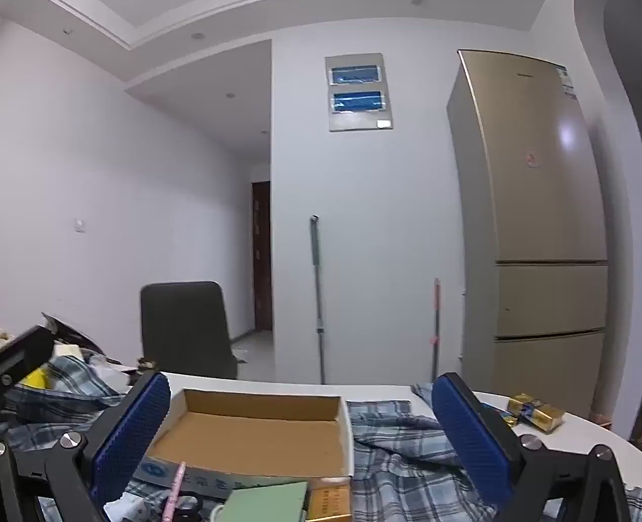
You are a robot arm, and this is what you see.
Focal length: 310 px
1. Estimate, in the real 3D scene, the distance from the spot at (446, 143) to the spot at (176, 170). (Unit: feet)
7.8 feet
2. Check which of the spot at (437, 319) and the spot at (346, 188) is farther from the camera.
The spot at (346, 188)
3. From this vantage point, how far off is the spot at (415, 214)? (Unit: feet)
4.7 feet
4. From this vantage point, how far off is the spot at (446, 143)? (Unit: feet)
4.6 feet
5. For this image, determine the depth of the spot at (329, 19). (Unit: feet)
5.0 feet
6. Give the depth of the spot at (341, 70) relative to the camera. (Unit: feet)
5.0 feet
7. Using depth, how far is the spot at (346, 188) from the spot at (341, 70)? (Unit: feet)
2.4 feet
